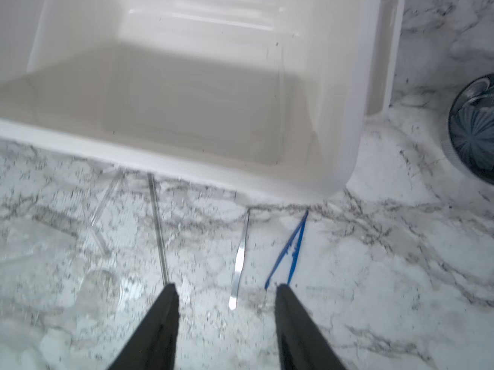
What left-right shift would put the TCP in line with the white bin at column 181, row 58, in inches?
2.4 inches left.
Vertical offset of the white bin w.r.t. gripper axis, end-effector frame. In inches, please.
1.6 inches up.
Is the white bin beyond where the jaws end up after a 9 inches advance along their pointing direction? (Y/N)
Y.
